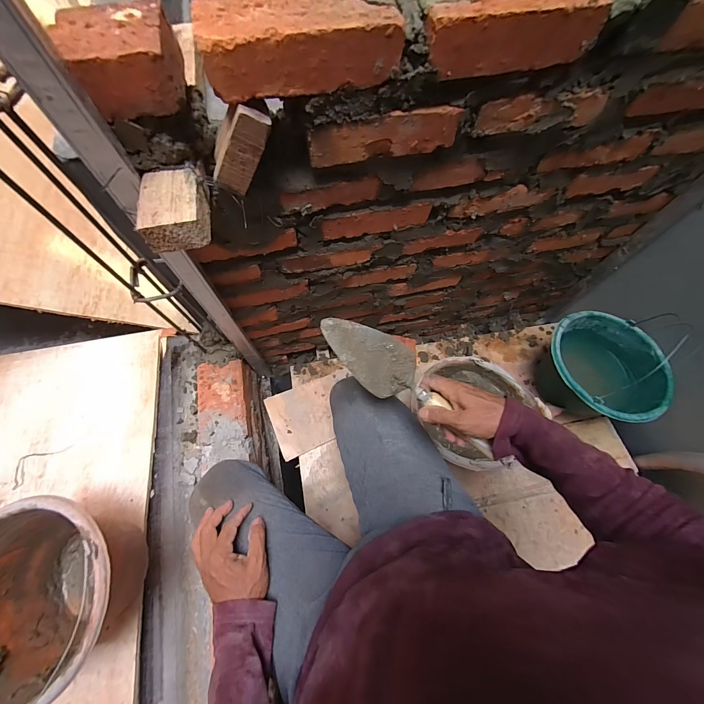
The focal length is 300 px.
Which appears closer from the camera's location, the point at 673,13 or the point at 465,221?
the point at 673,13

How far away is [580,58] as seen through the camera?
0.34 m

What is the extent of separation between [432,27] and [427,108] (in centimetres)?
6.8

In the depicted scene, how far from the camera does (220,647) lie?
0.36 meters

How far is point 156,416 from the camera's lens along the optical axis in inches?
26.51

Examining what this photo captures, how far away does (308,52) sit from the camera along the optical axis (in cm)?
27.6

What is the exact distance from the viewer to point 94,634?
389 mm

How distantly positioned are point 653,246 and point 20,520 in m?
1.33

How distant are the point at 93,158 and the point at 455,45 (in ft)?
1.21

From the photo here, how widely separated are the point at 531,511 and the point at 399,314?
581 mm

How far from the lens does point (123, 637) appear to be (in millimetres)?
514

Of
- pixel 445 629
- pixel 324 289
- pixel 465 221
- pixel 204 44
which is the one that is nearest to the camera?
pixel 445 629

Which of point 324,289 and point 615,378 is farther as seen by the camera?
point 615,378

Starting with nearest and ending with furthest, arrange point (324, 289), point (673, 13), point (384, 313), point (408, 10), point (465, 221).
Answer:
point (408, 10) < point (673, 13) < point (465, 221) < point (324, 289) < point (384, 313)

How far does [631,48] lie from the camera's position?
34.2 centimetres

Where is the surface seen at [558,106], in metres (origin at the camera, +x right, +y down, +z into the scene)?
(0.260, -0.309, 0.382)

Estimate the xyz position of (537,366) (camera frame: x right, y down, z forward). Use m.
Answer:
(0.537, 0.041, 0.877)

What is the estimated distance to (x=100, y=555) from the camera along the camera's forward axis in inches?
16.52

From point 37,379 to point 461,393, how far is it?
904mm

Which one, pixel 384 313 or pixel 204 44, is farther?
pixel 384 313

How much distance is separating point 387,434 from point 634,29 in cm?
58.2

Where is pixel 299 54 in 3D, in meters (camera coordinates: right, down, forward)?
(-0.048, -0.270, 0.275)

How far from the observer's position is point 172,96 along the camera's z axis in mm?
282
